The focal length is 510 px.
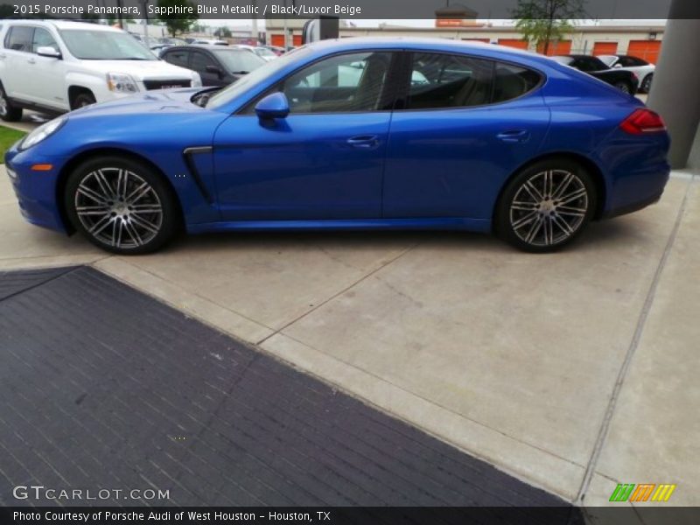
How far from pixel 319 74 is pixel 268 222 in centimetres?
109

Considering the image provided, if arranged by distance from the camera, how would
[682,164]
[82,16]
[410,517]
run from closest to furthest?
[410,517]
[682,164]
[82,16]

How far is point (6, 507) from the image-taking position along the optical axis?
1.80m

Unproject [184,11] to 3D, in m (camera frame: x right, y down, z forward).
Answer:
(-13.26, -20.05, 40.50)

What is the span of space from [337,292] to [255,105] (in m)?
1.38

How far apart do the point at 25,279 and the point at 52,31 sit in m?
6.32

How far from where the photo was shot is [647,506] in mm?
1860

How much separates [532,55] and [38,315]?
146 inches

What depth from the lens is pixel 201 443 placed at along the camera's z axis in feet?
6.84

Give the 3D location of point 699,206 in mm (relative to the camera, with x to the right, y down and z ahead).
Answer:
(3459, -550, 5012)

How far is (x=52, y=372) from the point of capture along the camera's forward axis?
246 centimetres

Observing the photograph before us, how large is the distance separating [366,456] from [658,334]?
6.24ft

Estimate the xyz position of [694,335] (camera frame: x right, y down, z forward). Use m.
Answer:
(1.94, 0.41, 2.85)

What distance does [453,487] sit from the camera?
1927 mm

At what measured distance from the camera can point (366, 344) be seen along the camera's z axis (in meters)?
2.74

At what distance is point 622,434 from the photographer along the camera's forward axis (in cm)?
218

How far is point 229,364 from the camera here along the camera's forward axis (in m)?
2.54

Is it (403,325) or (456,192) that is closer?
(403,325)

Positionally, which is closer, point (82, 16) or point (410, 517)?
point (410, 517)

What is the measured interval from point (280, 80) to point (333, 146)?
23.2 inches

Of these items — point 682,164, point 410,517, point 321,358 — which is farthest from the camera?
point 682,164

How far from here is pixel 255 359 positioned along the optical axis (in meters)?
2.59

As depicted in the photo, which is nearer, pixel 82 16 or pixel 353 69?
pixel 353 69
